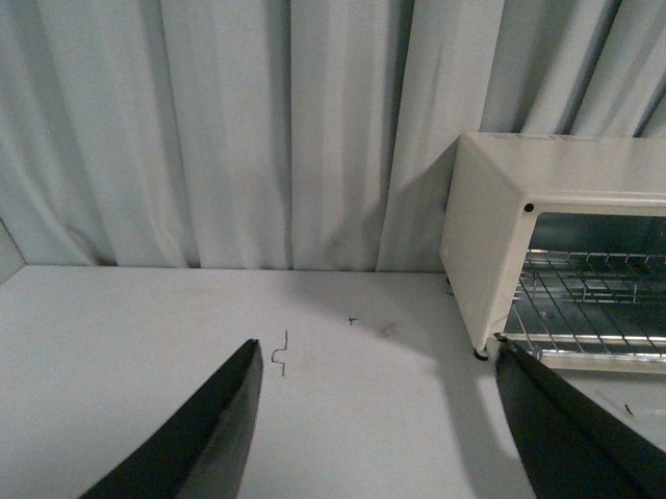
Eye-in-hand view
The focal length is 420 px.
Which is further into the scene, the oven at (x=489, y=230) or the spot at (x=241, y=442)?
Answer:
oven at (x=489, y=230)
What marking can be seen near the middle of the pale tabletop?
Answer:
There is a thin, dark, squiggly line on it.
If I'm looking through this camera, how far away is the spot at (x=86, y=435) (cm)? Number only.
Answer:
36.4
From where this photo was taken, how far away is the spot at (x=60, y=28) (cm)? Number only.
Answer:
41.2
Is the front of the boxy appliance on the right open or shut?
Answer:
Open
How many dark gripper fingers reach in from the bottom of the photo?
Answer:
Two
